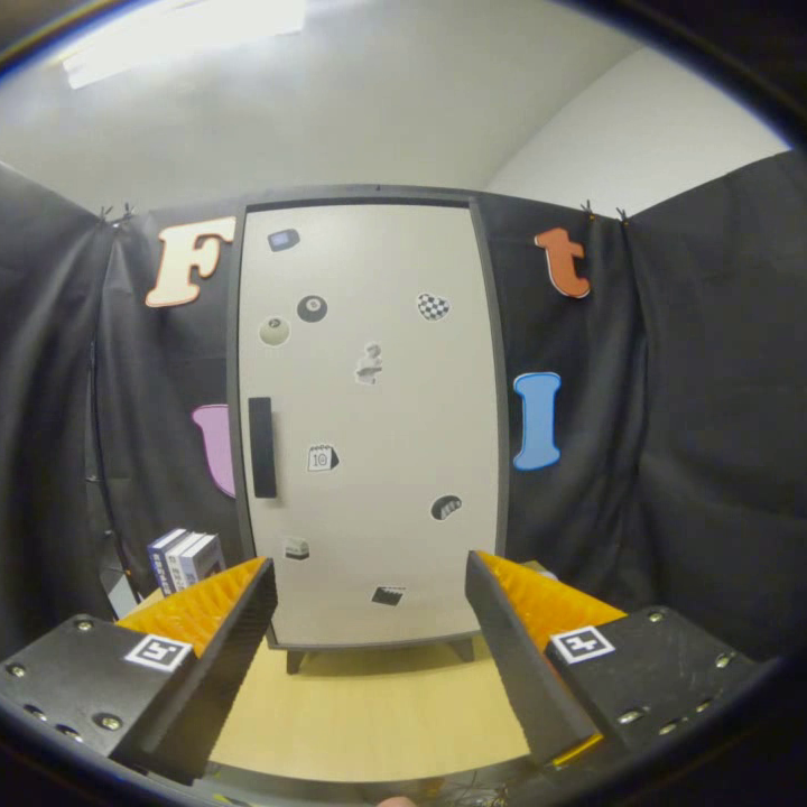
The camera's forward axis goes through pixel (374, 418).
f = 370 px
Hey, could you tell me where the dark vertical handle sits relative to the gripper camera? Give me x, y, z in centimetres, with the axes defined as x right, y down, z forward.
(-15.0, 4.4, 47.6)
